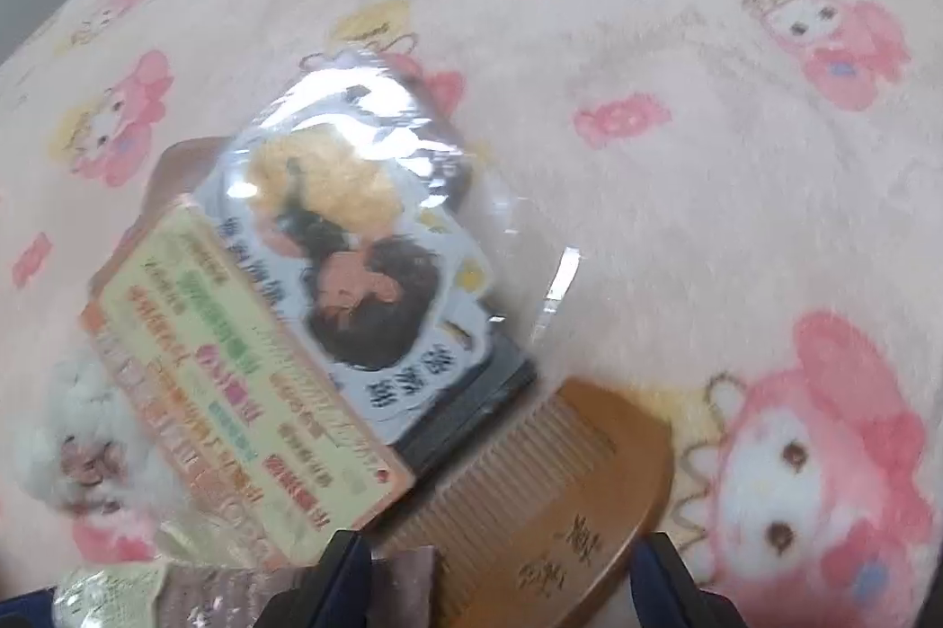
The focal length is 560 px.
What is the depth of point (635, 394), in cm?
13.4
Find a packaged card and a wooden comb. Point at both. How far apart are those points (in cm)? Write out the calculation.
Packaged card: at (300, 324), depth ≈ 13.7 cm
Wooden comb: at (553, 503), depth ≈ 12.9 cm
Difference in the image plane ≈ 7.8 cm
Depth difference = 13.7 - 12.9 = 0.8 cm
Total distance = √(difference in the image plane² + depth difference²) = √(7.8² + 0.8²) = 7.8 cm
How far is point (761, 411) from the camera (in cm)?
12.6
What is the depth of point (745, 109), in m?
0.15
